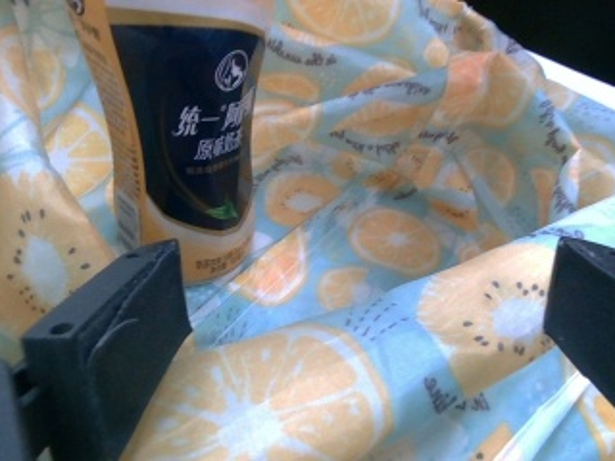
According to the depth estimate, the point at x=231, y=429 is 7.9 centimeters from the camera.
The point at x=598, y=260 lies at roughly 7.6 centimeters from the camera.
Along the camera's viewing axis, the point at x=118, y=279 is 7.4 centimeters out.
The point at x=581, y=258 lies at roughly 7.8 centimeters from the camera.
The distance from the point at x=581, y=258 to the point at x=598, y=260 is 0.3 centimeters.
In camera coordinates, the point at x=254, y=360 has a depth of 9.1 centimeters.
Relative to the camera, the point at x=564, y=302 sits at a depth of 8.4 centimeters.
